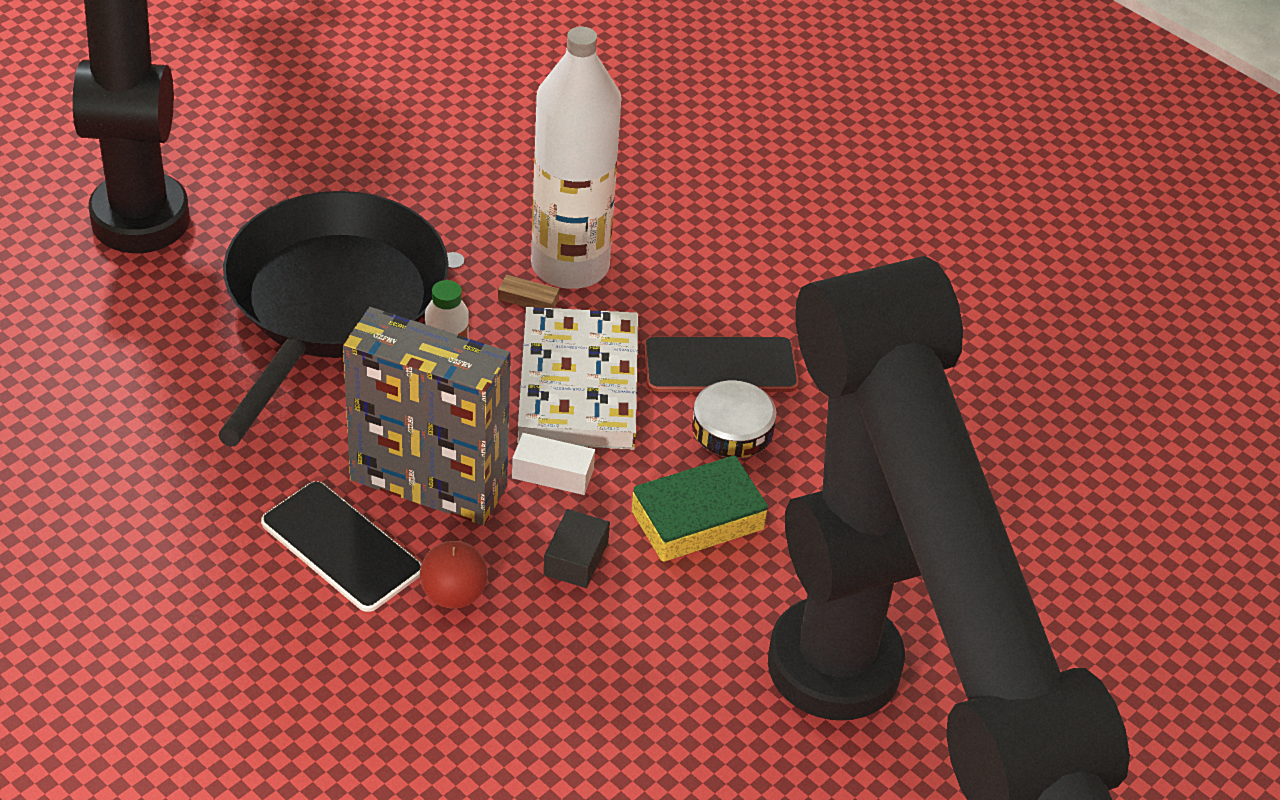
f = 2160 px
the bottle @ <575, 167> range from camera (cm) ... 226
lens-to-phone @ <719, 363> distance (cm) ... 231
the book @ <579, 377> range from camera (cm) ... 225
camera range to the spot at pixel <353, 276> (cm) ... 237
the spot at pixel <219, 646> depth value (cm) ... 202
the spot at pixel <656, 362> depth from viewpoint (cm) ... 230
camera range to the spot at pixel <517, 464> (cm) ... 217
